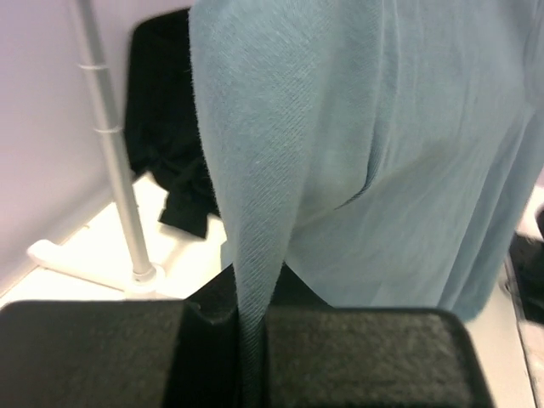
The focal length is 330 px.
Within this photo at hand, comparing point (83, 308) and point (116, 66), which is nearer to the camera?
point (83, 308)

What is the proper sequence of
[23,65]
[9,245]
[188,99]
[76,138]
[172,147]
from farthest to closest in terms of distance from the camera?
[172,147], [188,99], [76,138], [9,245], [23,65]

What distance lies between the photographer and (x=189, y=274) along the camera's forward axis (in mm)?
512

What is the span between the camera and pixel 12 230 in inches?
19.28

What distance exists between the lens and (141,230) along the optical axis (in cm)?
41.4

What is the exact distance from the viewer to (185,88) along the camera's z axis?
622mm

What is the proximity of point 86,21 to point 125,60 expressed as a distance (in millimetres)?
389

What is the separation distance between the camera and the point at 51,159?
52.0 cm

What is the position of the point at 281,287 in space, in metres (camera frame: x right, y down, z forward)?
(0.001, 0.022, 0.089)

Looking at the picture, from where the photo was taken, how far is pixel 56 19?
471mm

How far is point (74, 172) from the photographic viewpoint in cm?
56.9

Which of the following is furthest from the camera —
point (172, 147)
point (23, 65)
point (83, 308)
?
point (172, 147)

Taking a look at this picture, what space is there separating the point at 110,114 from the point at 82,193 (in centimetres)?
35.0

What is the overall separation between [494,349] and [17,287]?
2.230 ft

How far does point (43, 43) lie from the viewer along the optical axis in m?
0.463

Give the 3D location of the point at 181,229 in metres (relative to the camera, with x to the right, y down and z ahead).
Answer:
(-0.167, 0.041, 0.578)

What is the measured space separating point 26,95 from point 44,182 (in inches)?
5.25

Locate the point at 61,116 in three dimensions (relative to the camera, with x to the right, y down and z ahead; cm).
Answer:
(-34.1, -14.3, 51.8)

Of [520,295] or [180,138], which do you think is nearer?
[520,295]

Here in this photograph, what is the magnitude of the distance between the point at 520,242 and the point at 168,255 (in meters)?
0.629

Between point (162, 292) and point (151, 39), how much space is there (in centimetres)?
44.1

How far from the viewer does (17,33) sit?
1.406 ft
